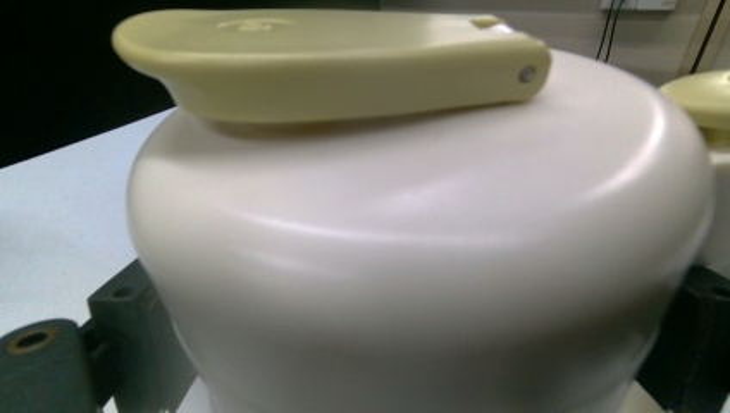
### Estimate, in the real 3D scene, the distance from the lid at column 431, row 258 to the surface at column 40, row 191.
About 35.0 cm

### Work out how far the lid at column 431, row 258 is from the camera's viewpoint.
About 4.4 cm

### Check whether the distance from the camera to the surface at column 508, row 260 is below 3 cm. Yes or no?
No

### Compute the depth of the surface at column 587, row 36 in camera coordinates.
About 109.2 cm

### Between the surface at column 508, row 260 and the surface at column 587, row 36, how far is it?
About 132.8 cm

### What distance is the surface at column 154, row 394 from the camera at?
About 6.9 cm

### Estimate the real-world distance between the surface at column 123, row 178 and the surface at column 97, row 233.
About 7.3 cm

